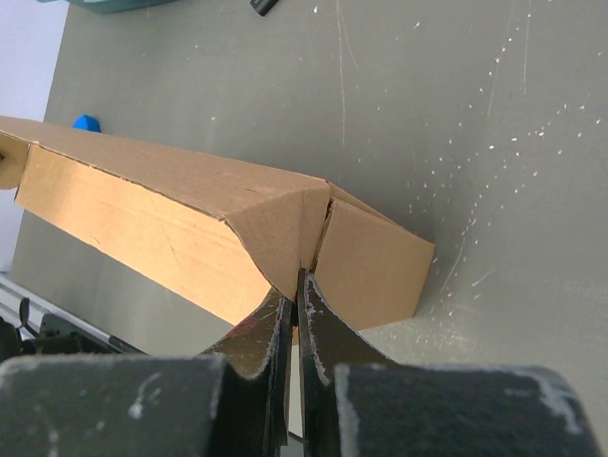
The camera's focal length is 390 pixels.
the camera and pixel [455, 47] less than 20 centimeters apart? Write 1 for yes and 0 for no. 0
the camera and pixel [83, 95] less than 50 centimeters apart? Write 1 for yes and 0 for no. 0
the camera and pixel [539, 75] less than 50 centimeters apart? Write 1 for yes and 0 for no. 1
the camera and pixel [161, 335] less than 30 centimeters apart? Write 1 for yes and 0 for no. 0
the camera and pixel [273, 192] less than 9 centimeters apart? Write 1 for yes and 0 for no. 0
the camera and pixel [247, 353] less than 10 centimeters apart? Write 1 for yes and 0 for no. 1
